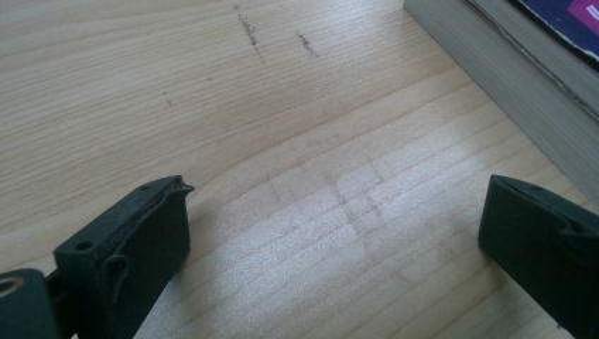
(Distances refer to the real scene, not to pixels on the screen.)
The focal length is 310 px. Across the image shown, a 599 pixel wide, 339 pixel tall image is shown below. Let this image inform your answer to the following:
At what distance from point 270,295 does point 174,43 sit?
0.117m

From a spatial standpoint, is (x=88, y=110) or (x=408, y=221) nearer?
(x=408, y=221)

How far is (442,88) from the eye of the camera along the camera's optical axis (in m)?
0.126

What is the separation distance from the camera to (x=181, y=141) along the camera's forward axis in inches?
4.60

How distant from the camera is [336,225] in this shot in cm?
10.2

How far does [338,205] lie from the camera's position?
10.5cm

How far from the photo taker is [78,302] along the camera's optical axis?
56 mm

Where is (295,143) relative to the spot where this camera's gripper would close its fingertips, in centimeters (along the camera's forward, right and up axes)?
(0.2, -1.1, 1.7)

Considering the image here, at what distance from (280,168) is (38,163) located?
9.1 centimetres

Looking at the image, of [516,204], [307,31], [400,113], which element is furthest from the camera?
[307,31]

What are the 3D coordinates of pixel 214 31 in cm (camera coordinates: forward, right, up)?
(14.2, -4.0, 6.4)

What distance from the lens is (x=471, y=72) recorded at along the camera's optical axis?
0.416ft

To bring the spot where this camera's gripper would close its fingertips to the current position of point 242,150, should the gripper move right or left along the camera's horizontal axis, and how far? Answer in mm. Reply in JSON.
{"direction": "left", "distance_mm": 31}

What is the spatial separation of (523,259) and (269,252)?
2.68 inches

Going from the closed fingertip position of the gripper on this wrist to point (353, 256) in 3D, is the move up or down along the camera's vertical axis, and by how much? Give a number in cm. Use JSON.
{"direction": "down", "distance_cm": 2.0}

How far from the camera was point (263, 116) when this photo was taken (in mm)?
121

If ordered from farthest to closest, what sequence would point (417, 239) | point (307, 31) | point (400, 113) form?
point (307, 31), point (400, 113), point (417, 239)

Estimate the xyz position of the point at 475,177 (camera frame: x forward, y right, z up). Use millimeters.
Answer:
(109, 62, -3)

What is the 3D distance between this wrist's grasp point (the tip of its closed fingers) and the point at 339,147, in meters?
0.017

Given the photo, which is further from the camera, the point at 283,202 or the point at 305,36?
the point at 305,36

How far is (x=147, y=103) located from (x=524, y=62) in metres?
0.141

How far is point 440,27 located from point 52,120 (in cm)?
16.6

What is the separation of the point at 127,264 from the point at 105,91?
0.097m

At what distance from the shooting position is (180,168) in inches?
4.40

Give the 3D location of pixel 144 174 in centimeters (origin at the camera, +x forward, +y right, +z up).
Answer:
(11.1, -5.6, -0.2)

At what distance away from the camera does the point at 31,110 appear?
12.4cm

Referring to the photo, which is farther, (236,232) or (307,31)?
(307,31)
